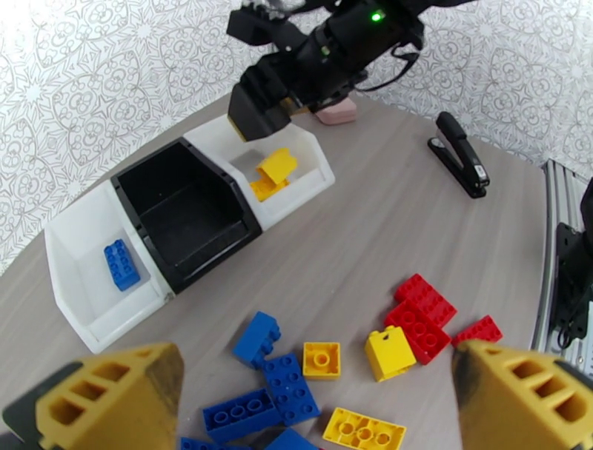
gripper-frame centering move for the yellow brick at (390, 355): right by 0.07 metres / down by 0.13 metres
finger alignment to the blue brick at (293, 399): left by 0.02 metres / down by 0.16 metres
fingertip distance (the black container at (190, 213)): 0.35 metres
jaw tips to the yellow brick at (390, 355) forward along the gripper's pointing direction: 0.10 metres
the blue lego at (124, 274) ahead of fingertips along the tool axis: 0.18 metres
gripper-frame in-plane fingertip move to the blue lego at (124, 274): left by 0.22 metres / down by 0.12 metres
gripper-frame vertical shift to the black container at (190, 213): down by 0.10 metres
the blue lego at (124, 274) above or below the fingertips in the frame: above
